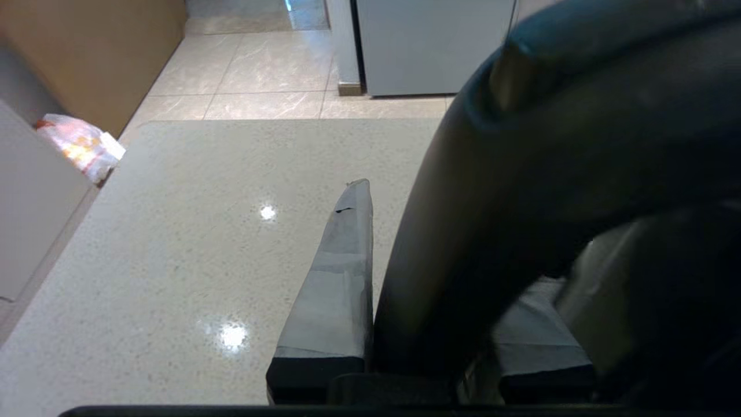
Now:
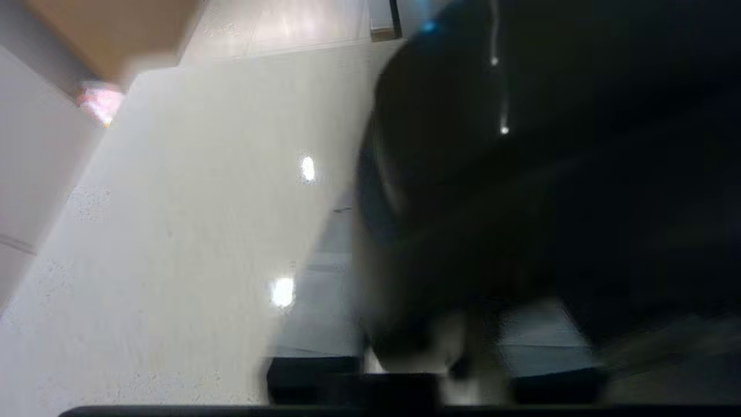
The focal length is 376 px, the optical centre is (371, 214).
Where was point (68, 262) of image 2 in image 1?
[76, 290]
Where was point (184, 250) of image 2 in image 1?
[189, 286]
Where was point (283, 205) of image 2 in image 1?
[276, 255]
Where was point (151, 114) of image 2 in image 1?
[161, 168]
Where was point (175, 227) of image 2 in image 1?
[181, 266]
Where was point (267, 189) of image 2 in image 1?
[263, 241]
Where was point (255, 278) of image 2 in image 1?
[251, 312]
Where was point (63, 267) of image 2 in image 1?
[71, 294]
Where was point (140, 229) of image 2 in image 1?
[148, 266]
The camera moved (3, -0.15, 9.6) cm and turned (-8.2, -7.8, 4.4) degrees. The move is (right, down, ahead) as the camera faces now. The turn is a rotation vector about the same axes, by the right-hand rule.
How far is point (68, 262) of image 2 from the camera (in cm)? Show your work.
Match in image 1: (76, 290)
Lens distortion: small
With the camera's turn undone = (76, 290) rotated by (8.2, 7.8, -4.4) degrees = (160, 249)
Shift in x = 160 - 68 = 92 px
Pixels from centre = 160 - 371 = -211 px
Depth = (focal length · move right - pixels from centre · move ahead) / shift = (376 · 3 - (-211) · 9.6) / 92 = (1128 - (-2025.6)) / 92 = 3153.6 / 92 = 34.3 cm
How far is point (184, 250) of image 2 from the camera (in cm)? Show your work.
Match in image 1: (189, 286)
Lens distortion: small
With the camera's turn undone = (189, 286) rotated by (8.2, 7.8, -4.4) degrees = (255, 240)
Shift in x = 255 - 184 = 71 px
Pixels from centre = 255 - 371 = -116 px
Depth = (focal length · move right - pixels from centre · move ahead) / shift = (376 · 3 - (-116) · 9.6) / 71 = (1128 - (-1113.6)) / 71 = 2241.6 / 71 = 31.6 cm
